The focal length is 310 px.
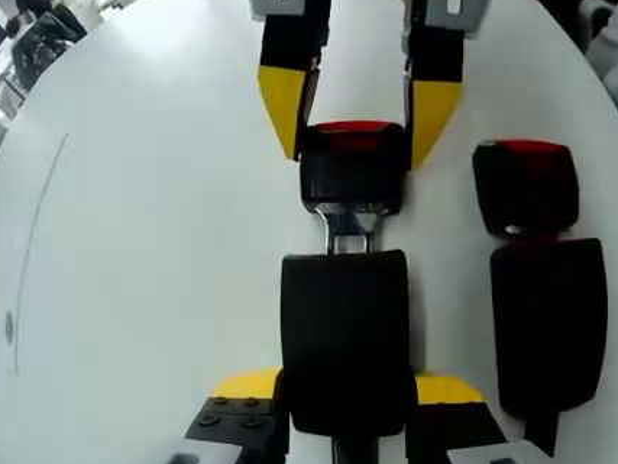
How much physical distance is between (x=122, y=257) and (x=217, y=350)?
9.6 centimetres

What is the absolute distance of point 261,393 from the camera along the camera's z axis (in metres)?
0.085

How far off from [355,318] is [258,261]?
66mm

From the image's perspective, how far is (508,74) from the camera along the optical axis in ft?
0.515

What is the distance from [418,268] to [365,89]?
0.382 ft

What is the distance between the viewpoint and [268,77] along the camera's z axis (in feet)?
0.387

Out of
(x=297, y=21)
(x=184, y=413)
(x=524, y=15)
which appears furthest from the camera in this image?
(x=524, y=15)

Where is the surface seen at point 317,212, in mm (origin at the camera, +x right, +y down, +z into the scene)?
(4, -9, 146)

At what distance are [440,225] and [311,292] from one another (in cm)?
7.2

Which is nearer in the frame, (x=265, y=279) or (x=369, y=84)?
(x=265, y=279)

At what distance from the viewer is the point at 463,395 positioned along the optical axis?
0.075m

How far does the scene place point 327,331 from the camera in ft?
0.343

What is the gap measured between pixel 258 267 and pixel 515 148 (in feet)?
0.449

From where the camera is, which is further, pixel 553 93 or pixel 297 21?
pixel 553 93

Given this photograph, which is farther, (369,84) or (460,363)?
(369,84)

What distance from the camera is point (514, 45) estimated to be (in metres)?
0.165

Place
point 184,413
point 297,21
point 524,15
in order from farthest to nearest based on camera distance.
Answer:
point 524,15 > point 184,413 > point 297,21

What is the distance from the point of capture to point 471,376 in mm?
111

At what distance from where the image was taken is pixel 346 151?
0.449ft

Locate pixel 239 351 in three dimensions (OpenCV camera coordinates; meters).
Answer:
(-0.035, 0.058, 0.140)

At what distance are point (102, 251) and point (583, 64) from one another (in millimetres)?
406

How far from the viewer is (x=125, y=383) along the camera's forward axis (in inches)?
5.85

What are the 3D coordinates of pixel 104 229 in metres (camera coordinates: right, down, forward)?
(-0.153, -0.001, 0.192)
